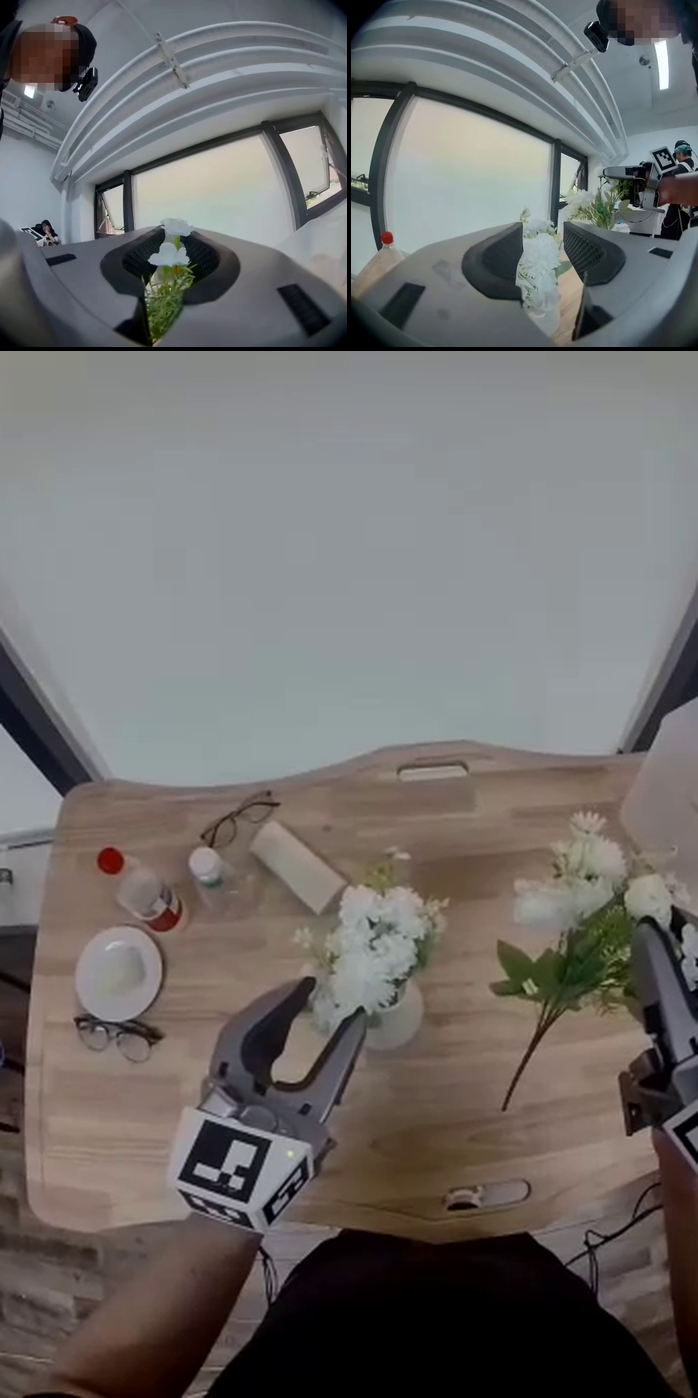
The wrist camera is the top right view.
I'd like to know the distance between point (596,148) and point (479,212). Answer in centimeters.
182.7 centimeters
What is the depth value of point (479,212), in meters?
0.805 meters
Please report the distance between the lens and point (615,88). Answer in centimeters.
120.2 centimeters
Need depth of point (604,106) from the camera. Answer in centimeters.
158.7 centimeters
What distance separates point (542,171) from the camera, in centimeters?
119.2 centimeters
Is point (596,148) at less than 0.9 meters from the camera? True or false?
False
